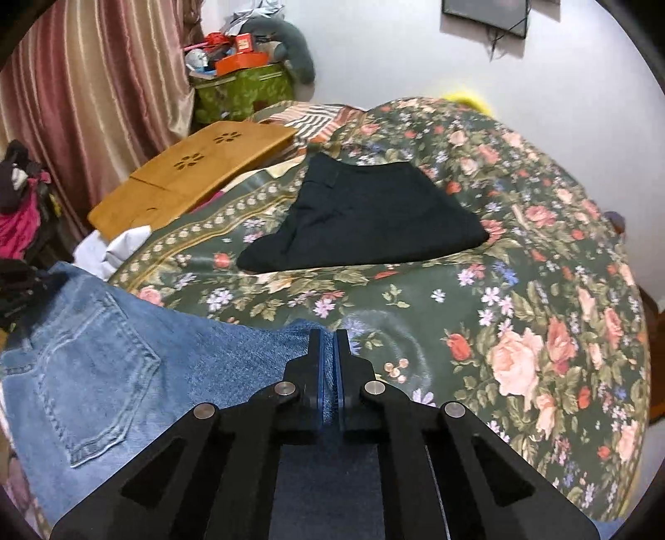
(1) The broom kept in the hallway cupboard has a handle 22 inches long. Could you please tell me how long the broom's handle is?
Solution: The broom's handle is 22 inches long.
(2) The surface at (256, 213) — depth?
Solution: Approximately 13.5 inches.
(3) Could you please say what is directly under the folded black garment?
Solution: A green floral bedspread
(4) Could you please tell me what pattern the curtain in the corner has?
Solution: Vertical stripes
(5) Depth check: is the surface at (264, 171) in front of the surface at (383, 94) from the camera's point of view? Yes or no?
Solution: Yes.
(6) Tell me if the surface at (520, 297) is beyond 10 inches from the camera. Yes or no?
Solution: No.
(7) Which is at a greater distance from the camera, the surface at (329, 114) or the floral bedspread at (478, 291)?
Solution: The surface at (329, 114).
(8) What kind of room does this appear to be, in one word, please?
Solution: Bedroom
